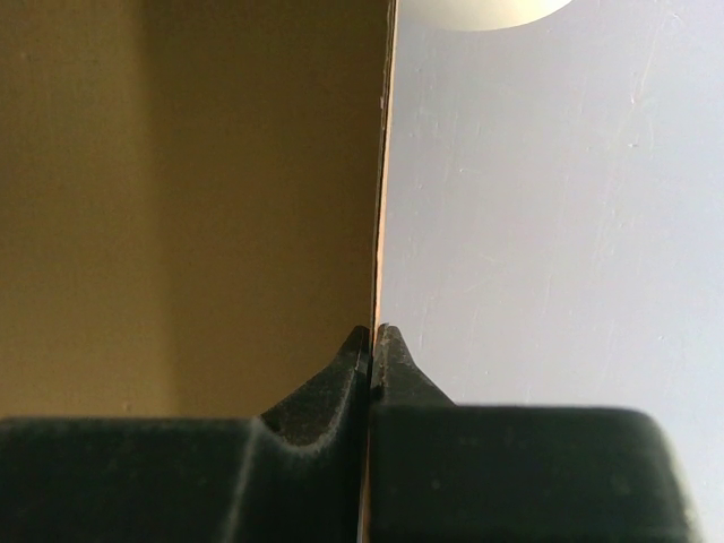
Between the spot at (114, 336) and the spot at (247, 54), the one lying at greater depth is the spot at (114, 336).
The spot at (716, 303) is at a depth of 0.454 m.
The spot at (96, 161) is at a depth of 0.183 m.
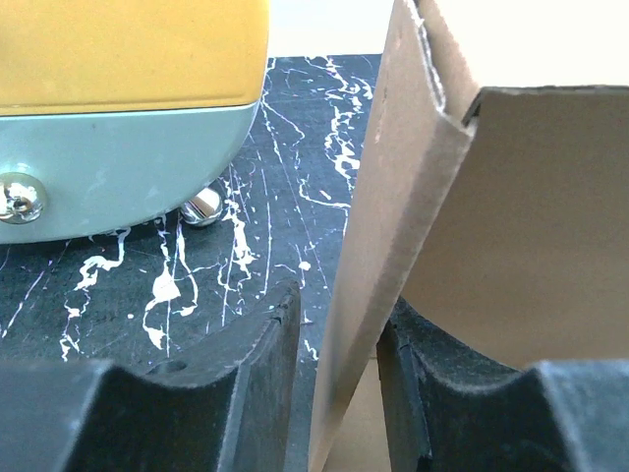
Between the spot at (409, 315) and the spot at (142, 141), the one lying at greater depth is the spot at (142, 141).
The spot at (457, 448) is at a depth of 0.054 m.
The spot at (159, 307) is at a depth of 0.232 m.
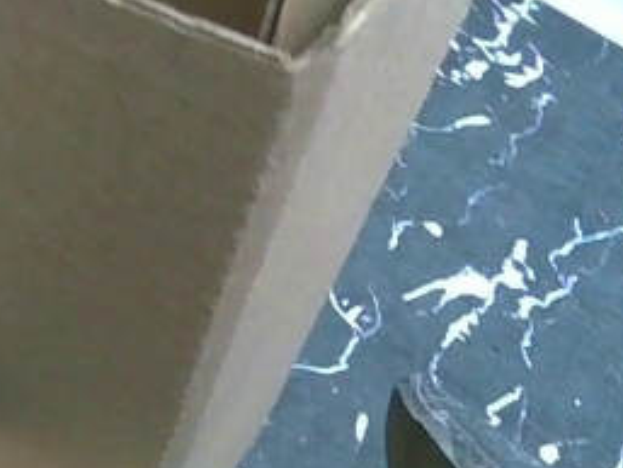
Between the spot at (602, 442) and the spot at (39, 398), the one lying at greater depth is the spot at (602, 442).
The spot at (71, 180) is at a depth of 0.109 m.
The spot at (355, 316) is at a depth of 0.325 m.
